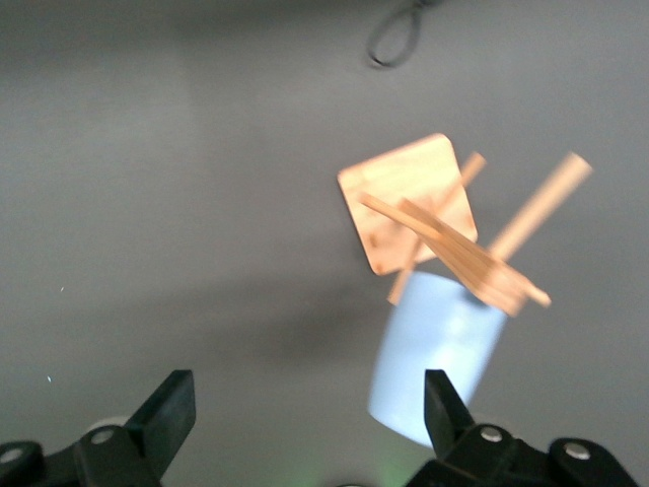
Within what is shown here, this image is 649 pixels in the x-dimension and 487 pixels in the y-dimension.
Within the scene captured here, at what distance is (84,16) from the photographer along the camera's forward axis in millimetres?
511

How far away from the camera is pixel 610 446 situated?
2.167 ft

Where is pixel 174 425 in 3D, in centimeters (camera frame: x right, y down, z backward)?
(-5.2, 6.2, -13.3)

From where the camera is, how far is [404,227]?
0.568 meters

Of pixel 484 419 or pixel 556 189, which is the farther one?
pixel 484 419

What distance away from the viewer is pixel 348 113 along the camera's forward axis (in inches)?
21.18

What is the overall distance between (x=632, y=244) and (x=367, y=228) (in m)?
0.398

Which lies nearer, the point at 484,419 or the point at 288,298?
the point at 288,298

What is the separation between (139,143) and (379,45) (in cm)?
35.7

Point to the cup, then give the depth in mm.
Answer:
(438,357), 265 mm

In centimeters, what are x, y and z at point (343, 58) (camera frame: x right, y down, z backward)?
(2.1, -24.9, -52.2)

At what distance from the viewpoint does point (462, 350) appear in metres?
0.264

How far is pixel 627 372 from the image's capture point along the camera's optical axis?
0.629m

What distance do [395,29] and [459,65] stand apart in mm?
98

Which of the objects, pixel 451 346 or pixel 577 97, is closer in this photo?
pixel 451 346

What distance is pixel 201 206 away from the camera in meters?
0.569

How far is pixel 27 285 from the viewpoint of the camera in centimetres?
59.8

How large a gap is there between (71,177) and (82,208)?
0.047m
